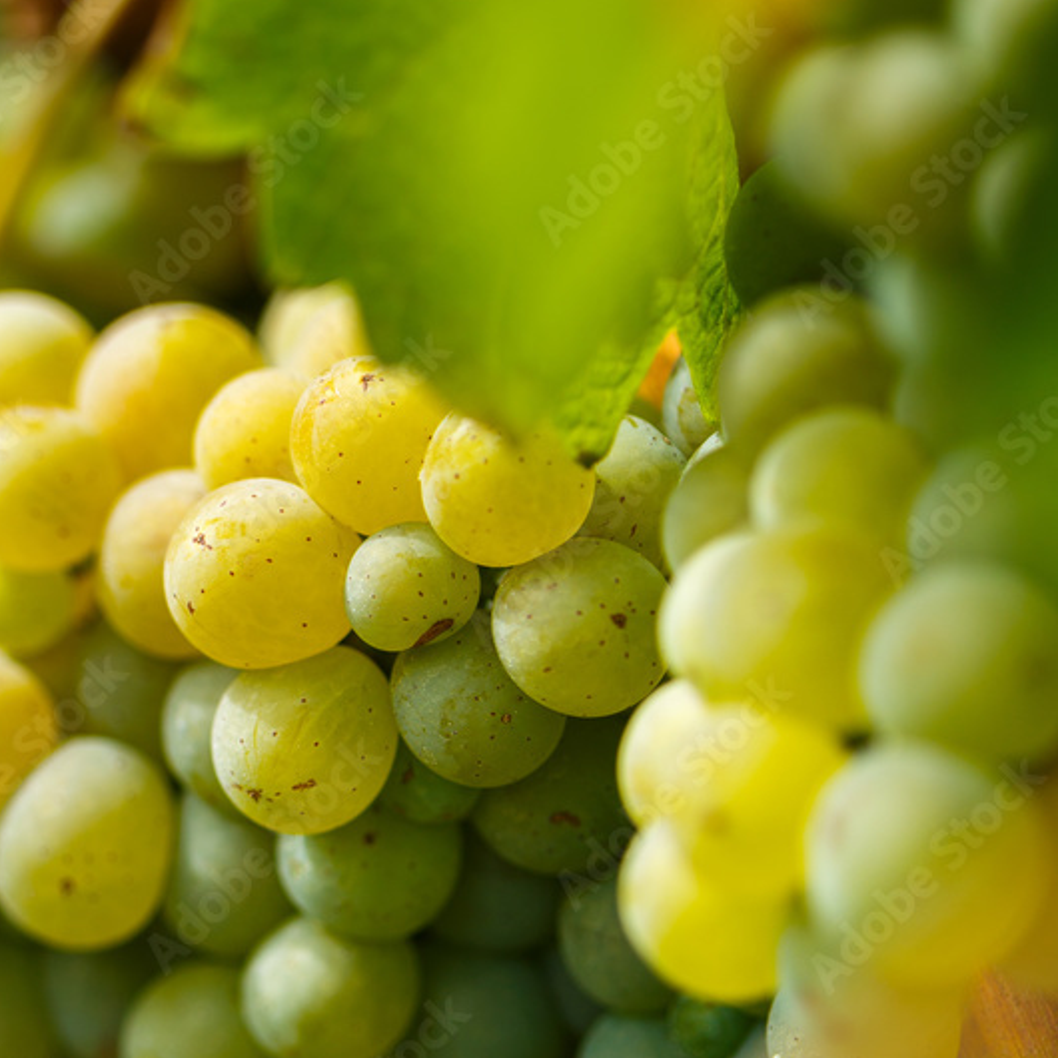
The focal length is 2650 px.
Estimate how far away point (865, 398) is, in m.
0.176
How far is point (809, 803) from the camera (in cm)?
16.4
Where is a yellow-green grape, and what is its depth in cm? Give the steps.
Pixel: (923, 865)
Edges: (835, 777), (1011, 947)
Size in pixels = sqrt((1011 - 835)^2 + (947 - 777)^2) = 245 px
True size: about 1.4 cm
Depth = focal length * true size / size in pixels = 2650 * 1.4 / 245 = 15.1 cm
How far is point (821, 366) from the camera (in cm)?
17.6
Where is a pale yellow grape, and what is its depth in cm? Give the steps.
Pixel: (777, 619)
Edges: (659, 623), (877, 609)
Size in pixels = sqrt((877 - 659)^2 + (623 - 609)^2) = 218 px
True size: about 1.4 cm
Depth = focal length * true size / size in pixels = 2650 * 1.4 / 218 = 17.0 cm
